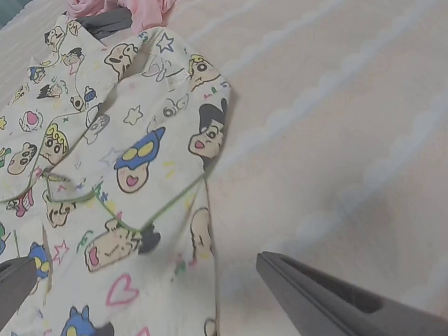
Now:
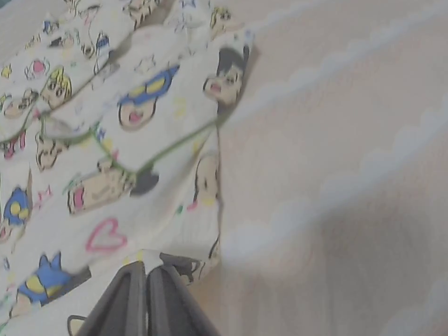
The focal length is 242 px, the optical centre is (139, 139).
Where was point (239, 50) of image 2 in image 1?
[217, 104]
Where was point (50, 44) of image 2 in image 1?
[40, 94]
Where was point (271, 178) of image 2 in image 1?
[254, 223]
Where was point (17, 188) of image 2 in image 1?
[34, 243]
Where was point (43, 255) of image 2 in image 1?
[73, 307]
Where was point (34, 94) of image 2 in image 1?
[32, 147]
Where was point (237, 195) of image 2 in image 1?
[227, 242]
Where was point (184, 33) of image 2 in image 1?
[165, 82]
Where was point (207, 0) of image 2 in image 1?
[183, 46]
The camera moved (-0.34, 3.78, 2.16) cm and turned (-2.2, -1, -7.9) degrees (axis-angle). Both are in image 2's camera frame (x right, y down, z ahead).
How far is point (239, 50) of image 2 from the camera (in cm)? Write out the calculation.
Match in image 1: (217, 104)
Lens distortion: too large to triangulate
Depth ≈ 16.8 cm
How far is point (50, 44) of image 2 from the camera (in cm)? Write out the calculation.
Match in image 1: (40, 94)
Lens distortion: too large to triangulate
Depth ≈ 35.2 cm
